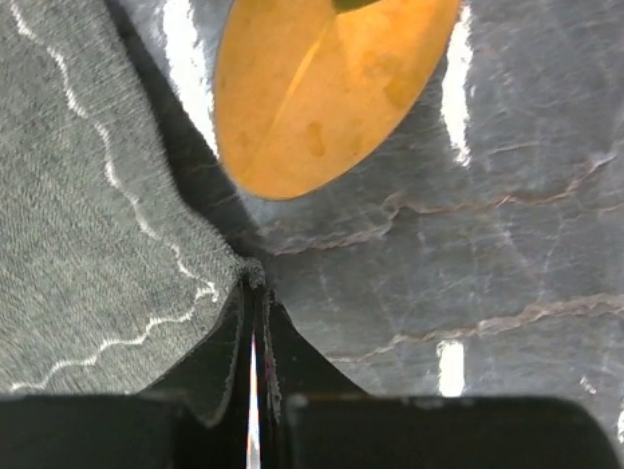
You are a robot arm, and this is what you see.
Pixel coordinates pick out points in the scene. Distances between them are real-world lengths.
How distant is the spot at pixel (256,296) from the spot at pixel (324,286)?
22 millimeters

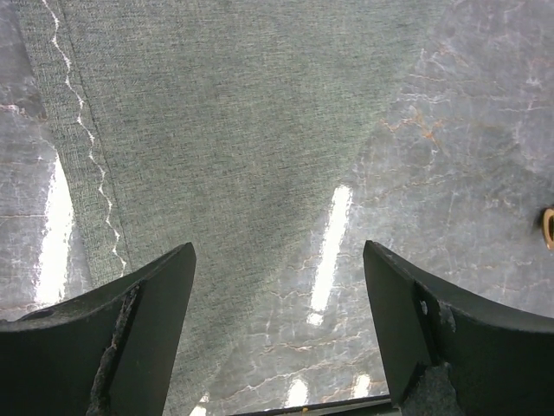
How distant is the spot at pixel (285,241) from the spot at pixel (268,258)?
21 millimeters

